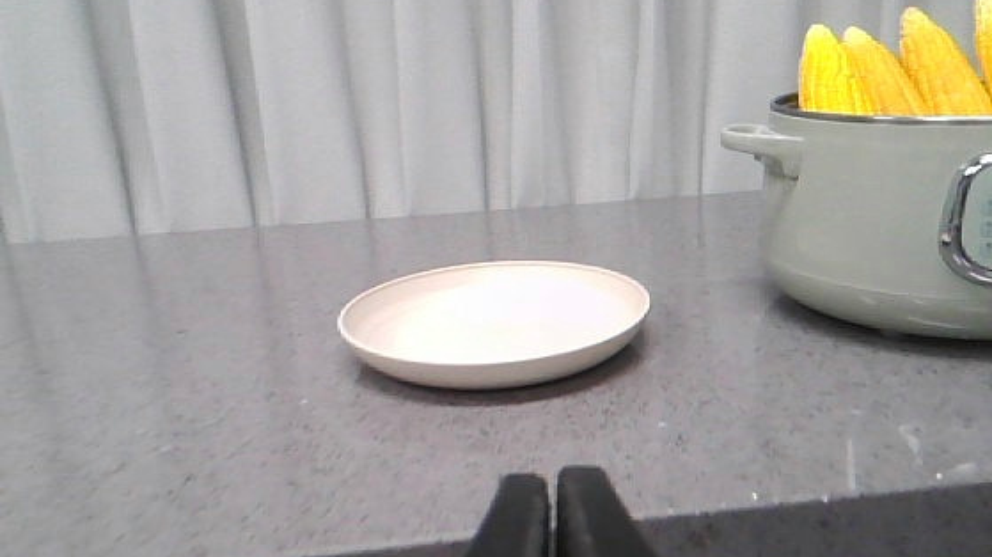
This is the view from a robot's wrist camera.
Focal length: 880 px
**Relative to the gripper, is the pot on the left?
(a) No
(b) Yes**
(a) No

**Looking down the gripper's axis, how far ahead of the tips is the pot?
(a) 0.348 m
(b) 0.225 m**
(a) 0.348 m

